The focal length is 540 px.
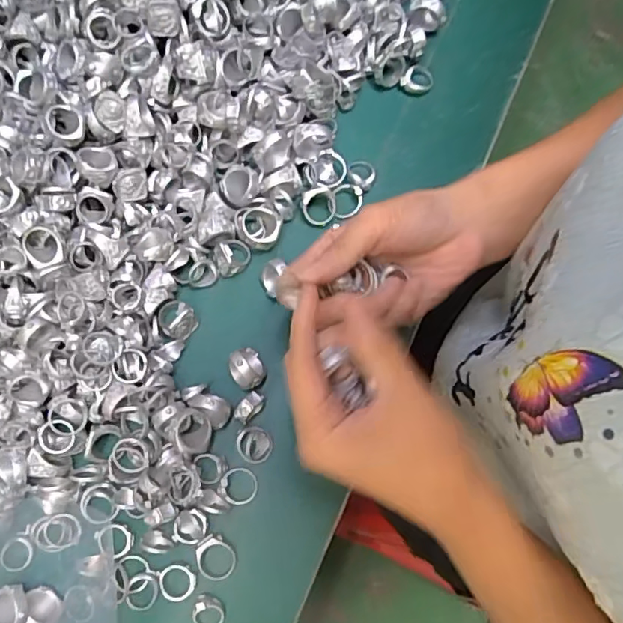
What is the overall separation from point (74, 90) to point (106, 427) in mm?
230

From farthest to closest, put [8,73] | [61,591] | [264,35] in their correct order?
[264,35] > [8,73] > [61,591]

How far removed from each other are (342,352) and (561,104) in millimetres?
1436

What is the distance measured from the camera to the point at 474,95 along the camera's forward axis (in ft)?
1.446

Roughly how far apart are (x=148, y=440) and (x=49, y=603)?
4.70 inches

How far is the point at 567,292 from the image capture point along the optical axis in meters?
0.243

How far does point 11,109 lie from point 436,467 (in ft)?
1.127

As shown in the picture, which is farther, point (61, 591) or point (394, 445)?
point (61, 591)

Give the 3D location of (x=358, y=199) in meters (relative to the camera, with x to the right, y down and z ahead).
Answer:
(0.029, -0.076, 0.407)

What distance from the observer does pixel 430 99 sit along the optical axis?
0.439 meters

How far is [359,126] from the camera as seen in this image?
1.397 ft

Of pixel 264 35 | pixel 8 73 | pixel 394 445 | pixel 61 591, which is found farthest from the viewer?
pixel 264 35

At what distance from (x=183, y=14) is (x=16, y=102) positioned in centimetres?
12.6

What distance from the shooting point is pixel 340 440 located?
239 mm

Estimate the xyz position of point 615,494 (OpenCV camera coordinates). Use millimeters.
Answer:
(105, 67, 202)

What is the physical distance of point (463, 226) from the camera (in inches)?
12.78

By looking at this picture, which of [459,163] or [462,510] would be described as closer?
[462,510]

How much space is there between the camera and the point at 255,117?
40.0 cm

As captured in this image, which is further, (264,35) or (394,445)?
(264,35)

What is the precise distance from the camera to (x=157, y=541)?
32.8 centimetres

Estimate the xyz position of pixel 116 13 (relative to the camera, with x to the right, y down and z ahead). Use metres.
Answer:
(-0.133, -0.193, 0.369)

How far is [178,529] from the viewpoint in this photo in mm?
325

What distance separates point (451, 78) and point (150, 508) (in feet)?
1.243
